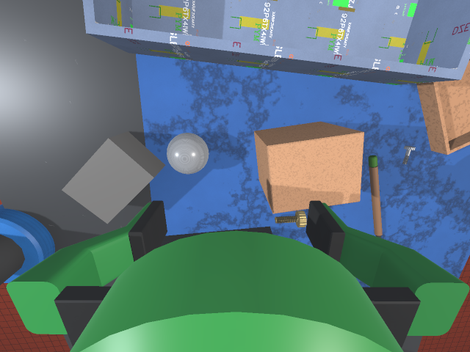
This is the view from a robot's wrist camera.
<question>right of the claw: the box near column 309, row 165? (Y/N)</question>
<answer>Y</answer>
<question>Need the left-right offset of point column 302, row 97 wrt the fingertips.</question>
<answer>right 0.066 metres</answer>
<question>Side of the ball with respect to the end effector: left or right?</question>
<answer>left</answer>
